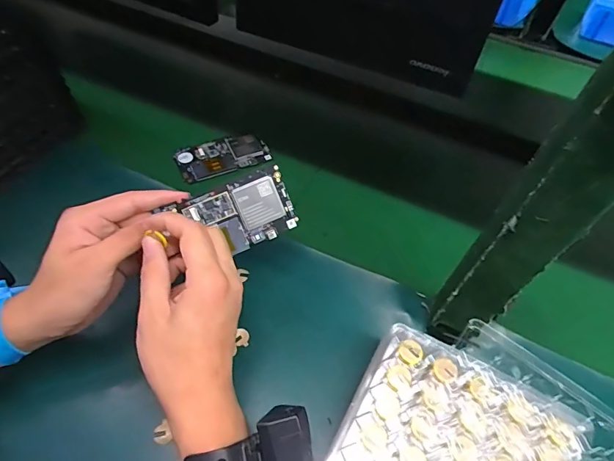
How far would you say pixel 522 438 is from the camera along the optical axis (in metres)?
0.324

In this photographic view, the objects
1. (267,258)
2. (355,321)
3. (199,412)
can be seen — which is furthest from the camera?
(267,258)

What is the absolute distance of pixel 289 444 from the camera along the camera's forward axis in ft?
0.947

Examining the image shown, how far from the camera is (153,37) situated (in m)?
0.758

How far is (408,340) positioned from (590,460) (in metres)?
0.154

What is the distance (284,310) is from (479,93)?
1.388 ft

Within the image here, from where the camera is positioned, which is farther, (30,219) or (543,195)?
(30,219)

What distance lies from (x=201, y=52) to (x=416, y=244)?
0.519m

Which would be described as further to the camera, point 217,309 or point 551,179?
point 217,309

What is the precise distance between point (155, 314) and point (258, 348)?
0.483 feet

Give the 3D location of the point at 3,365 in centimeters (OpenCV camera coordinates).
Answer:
(-25.3, 11.3, 35.2)

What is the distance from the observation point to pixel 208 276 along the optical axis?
0.991 ft

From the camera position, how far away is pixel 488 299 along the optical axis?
350 mm

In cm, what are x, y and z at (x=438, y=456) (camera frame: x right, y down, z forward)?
(9.8, 16.9, 31.5)

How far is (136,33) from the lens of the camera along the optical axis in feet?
2.499

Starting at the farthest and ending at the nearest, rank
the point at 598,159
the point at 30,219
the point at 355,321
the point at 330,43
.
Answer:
the point at 330,43 > the point at 30,219 > the point at 355,321 > the point at 598,159

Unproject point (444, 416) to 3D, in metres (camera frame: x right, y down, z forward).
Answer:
(0.108, 0.146, 0.332)

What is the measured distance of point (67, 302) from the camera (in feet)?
1.067

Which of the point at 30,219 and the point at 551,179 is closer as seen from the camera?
the point at 551,179

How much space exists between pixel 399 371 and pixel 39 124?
49.9cm

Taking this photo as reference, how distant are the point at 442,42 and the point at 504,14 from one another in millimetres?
393

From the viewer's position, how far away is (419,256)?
48.5 centimetres

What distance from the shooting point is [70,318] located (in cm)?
33.7
